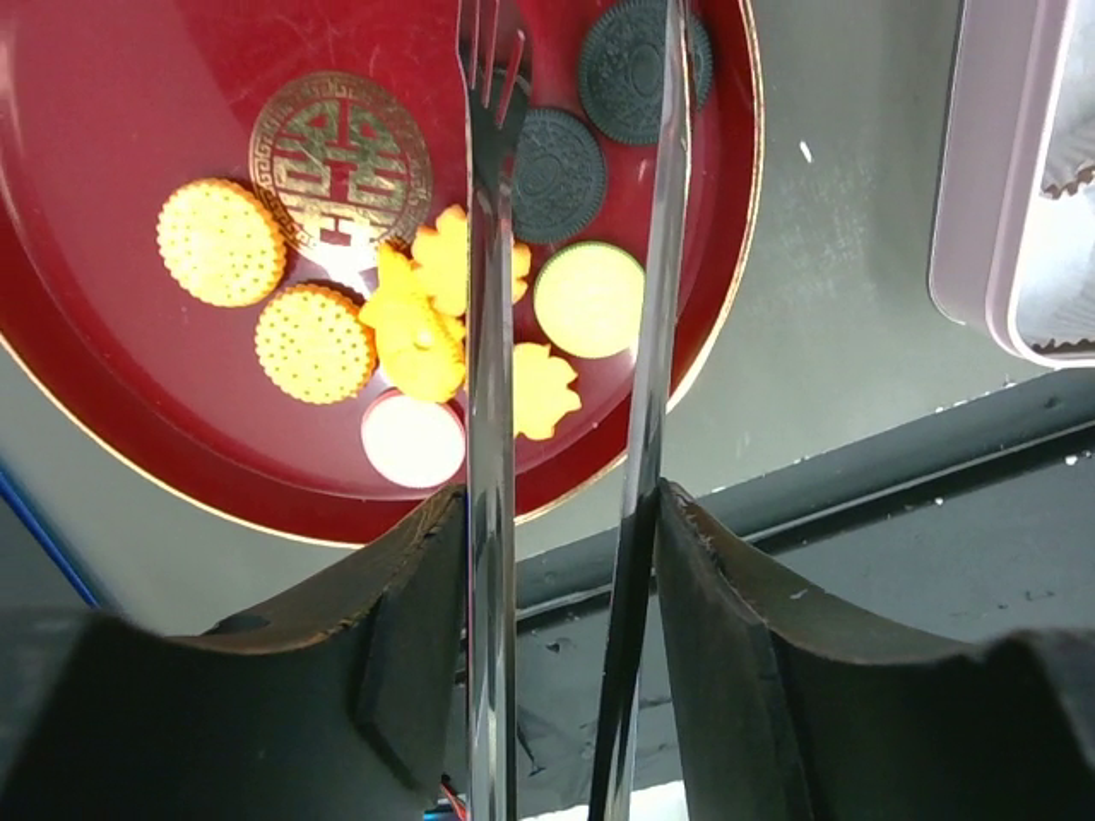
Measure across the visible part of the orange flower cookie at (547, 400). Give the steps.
Physical size ≈ 3.8 cm
Edge pixels: (547, 346), (547, 438)
Size in the image = 438 − 346 = 92 px
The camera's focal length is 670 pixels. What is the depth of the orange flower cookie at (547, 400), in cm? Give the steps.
Depth = focal length × physical size ÷ size in the image = 670 × 3.8 ÷ 92 = 27.7 cm
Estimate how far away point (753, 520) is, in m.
0.309
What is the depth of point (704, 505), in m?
0.306
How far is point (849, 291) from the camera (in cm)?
25.5
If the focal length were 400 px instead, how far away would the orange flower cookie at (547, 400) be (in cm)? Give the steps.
Depth = focal length × physical size ÷ size in the image = 400 × 3.8 ÷ 92 = 16.5 cm
